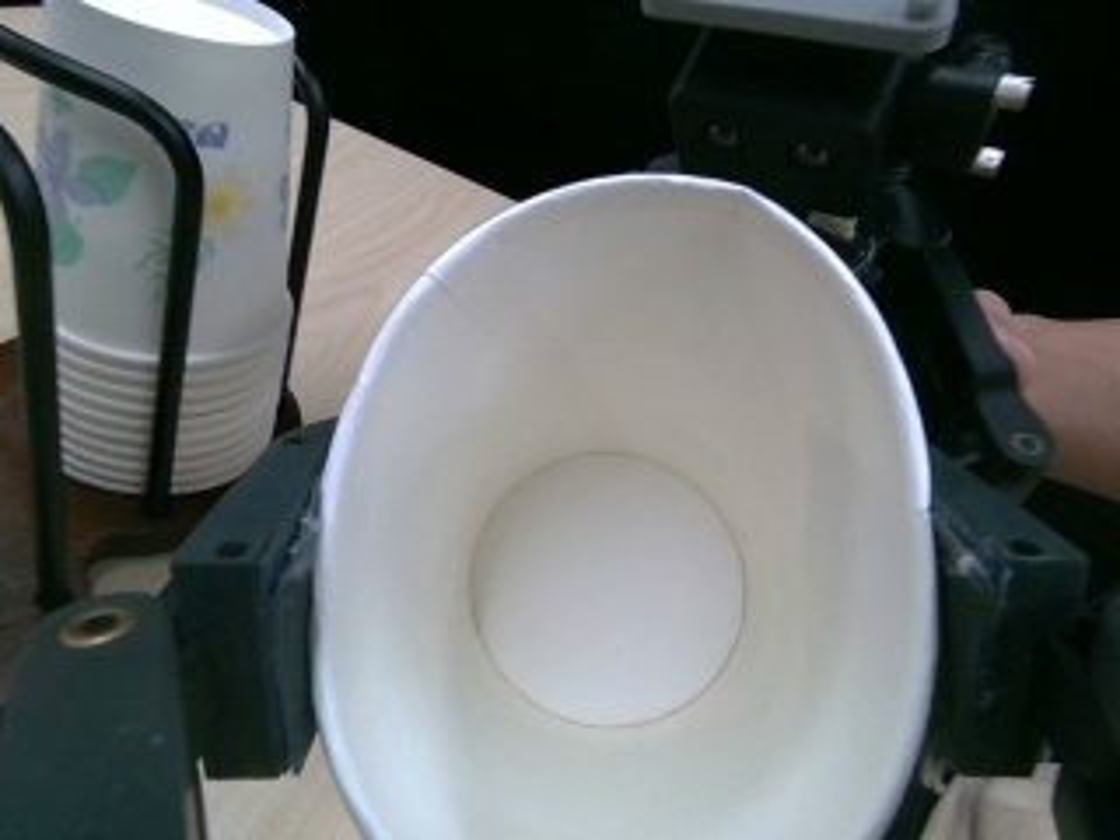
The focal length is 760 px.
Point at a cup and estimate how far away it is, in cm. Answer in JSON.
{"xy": [617, 526], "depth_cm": 11.1}
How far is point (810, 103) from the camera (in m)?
0.147
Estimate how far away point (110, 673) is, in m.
0.061
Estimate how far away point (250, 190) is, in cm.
18.6
